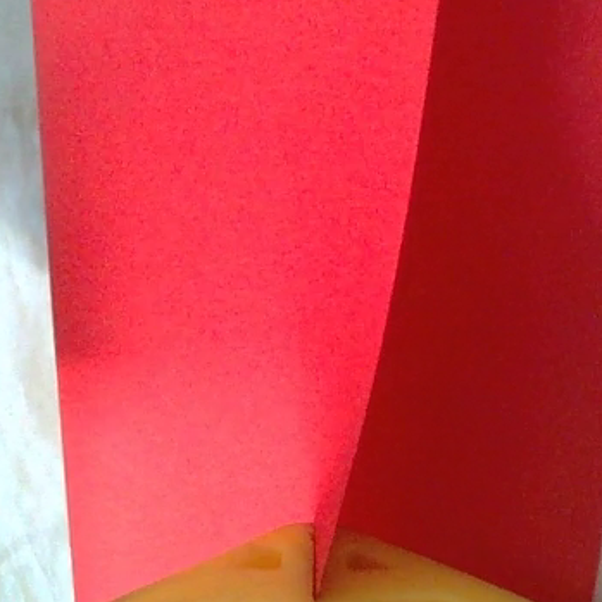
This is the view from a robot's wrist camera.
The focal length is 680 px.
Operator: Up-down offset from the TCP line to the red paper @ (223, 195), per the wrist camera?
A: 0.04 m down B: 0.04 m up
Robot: B
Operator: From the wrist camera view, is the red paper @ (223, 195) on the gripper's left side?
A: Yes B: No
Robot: A
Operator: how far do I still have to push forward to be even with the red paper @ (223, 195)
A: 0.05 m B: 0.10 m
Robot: A
